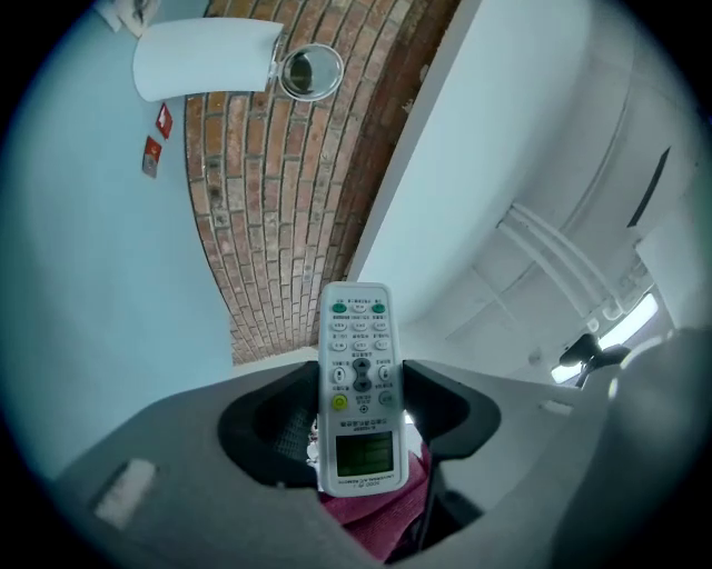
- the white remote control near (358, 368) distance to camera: 3 inches.
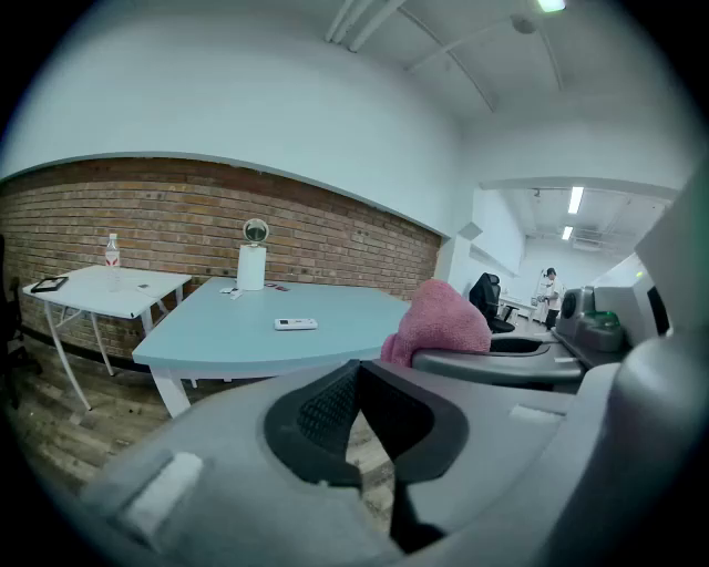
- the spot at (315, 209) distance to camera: 42 inches.
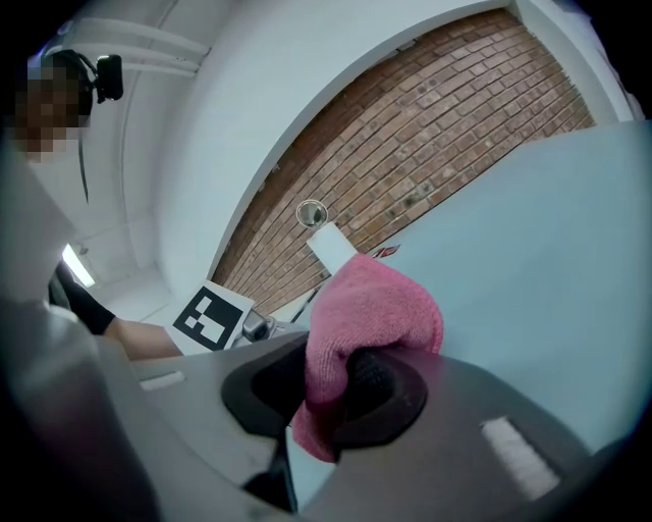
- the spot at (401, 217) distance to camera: 25 inches.
